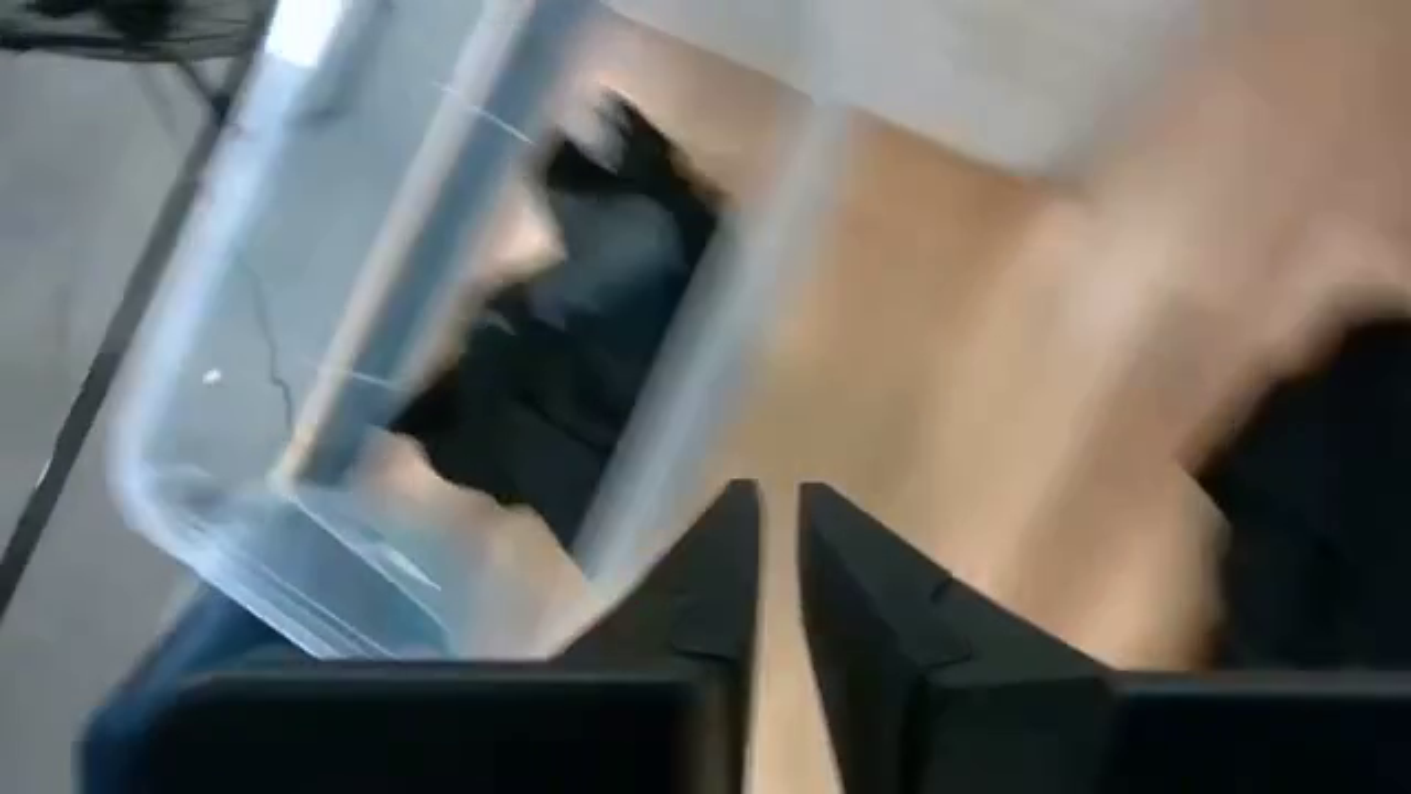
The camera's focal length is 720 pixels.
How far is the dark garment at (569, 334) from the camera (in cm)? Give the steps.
True span ≈ 20.0 cm
Opposite edges: (480, 491), (674, 150)
Span in pixels = √((674 − 480)² + (491 − 150)²) = 392 px
Distance from the camera = focal length × true span / span in pixels = 720 × 20.0 / 392 = 36.7 cm
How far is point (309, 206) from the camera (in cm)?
28.0
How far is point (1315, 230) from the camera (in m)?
0.295
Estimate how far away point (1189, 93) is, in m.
0.310
